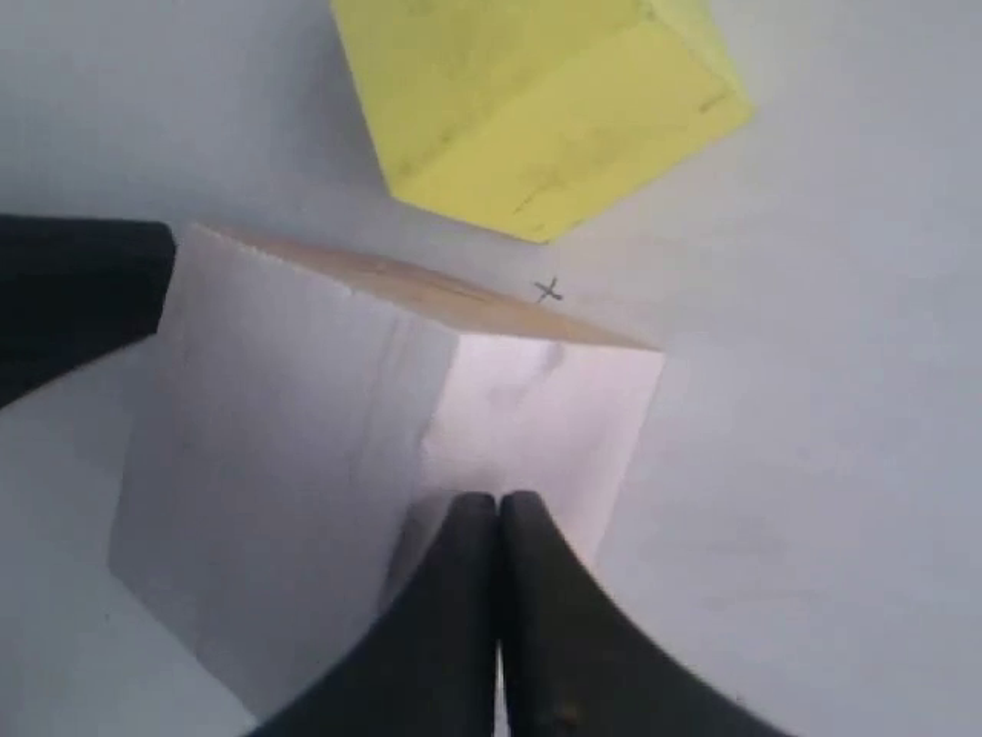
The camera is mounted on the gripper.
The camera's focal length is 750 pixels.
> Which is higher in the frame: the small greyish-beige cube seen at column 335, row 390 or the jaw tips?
In the frame, the small greyish-beige cube seen at column 335, row 390 appears higher than the jaw tips.
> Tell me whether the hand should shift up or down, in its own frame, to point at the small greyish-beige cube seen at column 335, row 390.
You'd move up.
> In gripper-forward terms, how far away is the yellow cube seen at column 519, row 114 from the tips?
4.3 cm from the fingertips.
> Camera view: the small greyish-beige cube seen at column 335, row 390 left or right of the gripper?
Left!
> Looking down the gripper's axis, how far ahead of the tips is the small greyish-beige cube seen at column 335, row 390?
Still 1.7 cm.
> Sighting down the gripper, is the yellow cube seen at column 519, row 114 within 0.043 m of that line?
nope
